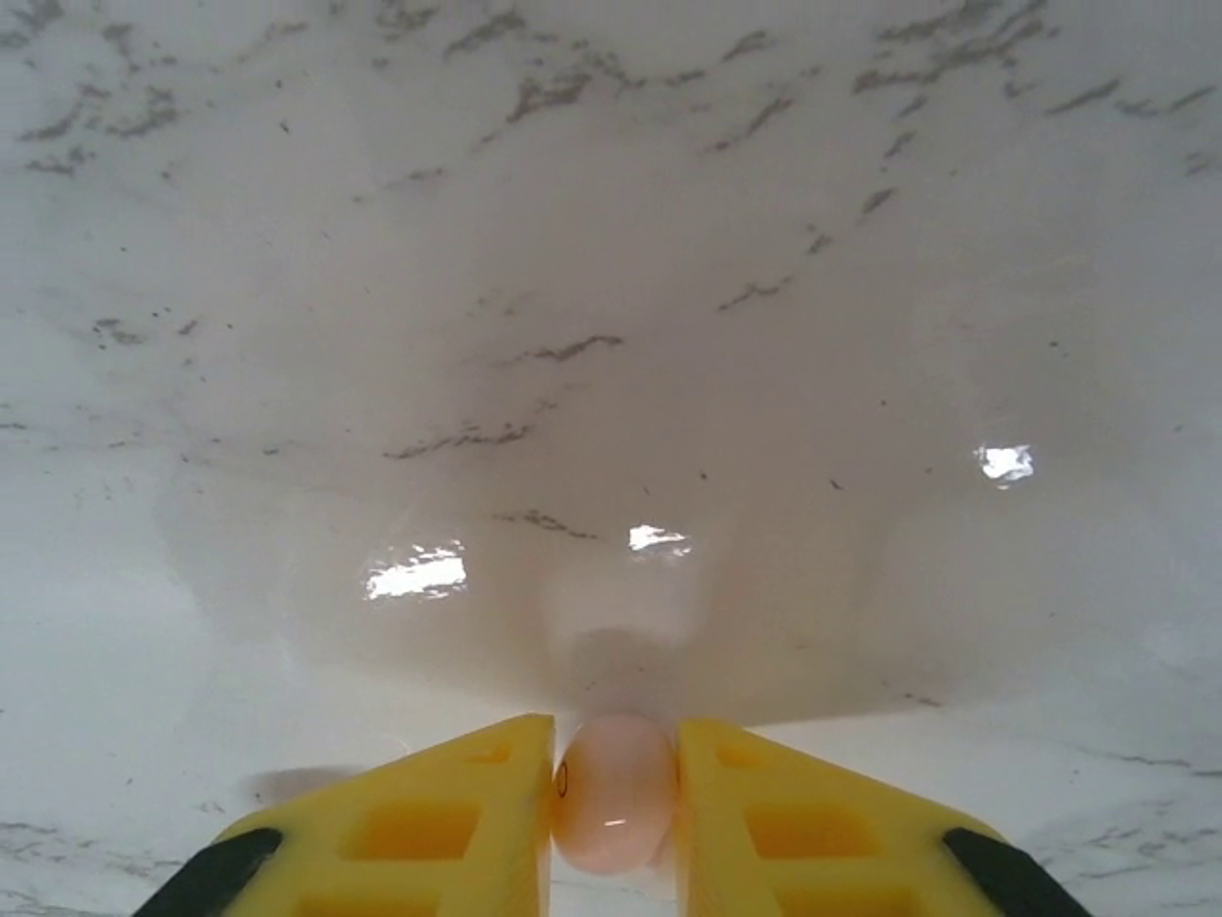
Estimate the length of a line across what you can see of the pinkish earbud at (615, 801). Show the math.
True size: about 1.9 cm
Endpoints: (615, 715), (615, 874)
Size in the image = 874 - 715 = 159 px
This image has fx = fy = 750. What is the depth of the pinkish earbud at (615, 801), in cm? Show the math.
Distance from the camera = focal length * true size / size in the image = 750 * 1.9 / 159 = 9.0 cm
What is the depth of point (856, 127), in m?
0.063
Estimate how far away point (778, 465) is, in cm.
7.9
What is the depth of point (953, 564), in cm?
8.3
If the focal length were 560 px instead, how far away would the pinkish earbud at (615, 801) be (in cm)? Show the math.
Distance from the camera = focal length * true size / size in the image = 560 * 1.9 / 159 = 6.7 cm
